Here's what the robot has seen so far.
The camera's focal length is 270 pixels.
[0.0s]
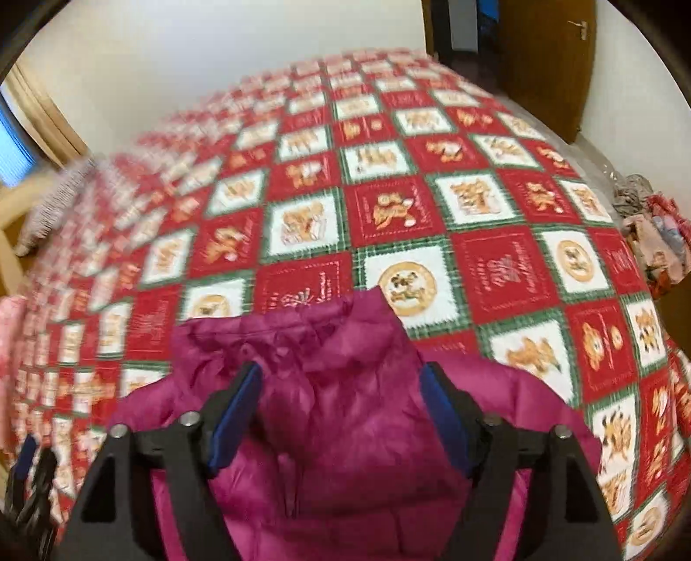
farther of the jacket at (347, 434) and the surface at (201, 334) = The surface at (201, 334)
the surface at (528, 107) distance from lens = 1.449 meters
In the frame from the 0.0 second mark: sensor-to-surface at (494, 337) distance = 0.191 meters
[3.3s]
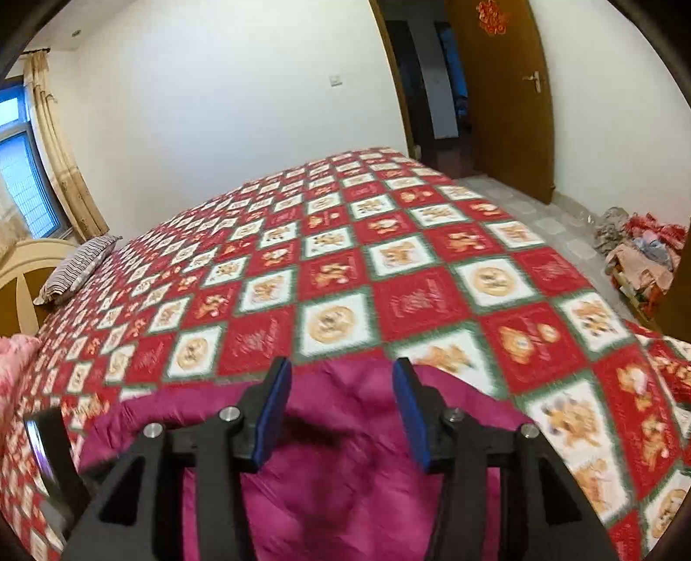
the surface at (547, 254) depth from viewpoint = 0.296 meters
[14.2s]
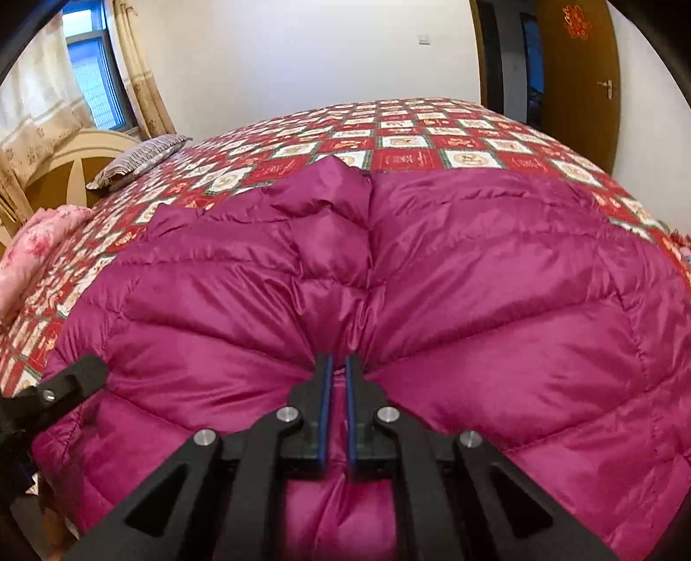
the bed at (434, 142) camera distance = 0.394 meters
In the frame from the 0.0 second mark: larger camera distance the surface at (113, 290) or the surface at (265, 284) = The surface at (113, 290)
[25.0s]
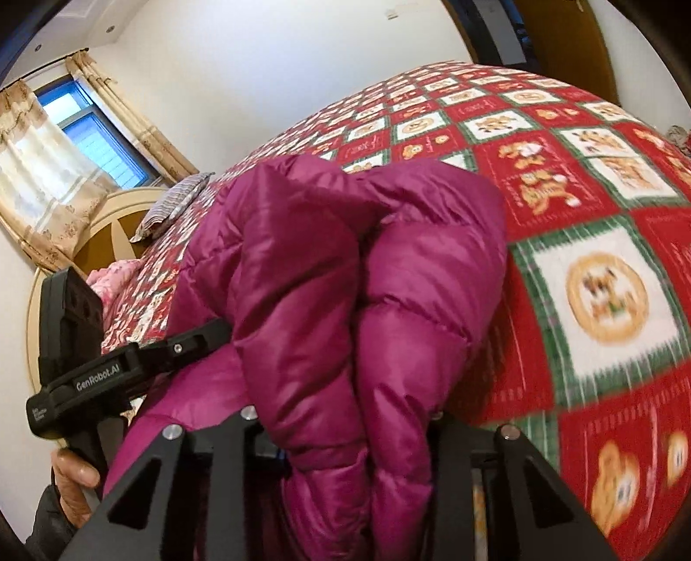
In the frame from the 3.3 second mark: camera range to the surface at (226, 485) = 0.047 meters
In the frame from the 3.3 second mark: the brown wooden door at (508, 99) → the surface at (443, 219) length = 2.026 meters
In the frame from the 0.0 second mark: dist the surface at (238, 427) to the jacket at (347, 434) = 0.099 meters
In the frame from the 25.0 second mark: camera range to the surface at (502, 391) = 0.094 meters
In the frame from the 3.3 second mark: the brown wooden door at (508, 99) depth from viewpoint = 1.445 meters
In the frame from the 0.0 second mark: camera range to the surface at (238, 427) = 0.081 meters
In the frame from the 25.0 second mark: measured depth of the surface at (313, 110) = 1.861 meters
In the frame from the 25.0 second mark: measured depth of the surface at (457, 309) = 0.080 meters
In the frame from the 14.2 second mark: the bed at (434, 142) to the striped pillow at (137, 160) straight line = 1.395 meters
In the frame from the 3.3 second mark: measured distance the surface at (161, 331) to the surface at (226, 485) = 0.418 meters
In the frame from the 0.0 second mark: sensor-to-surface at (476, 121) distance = 0.351 meters
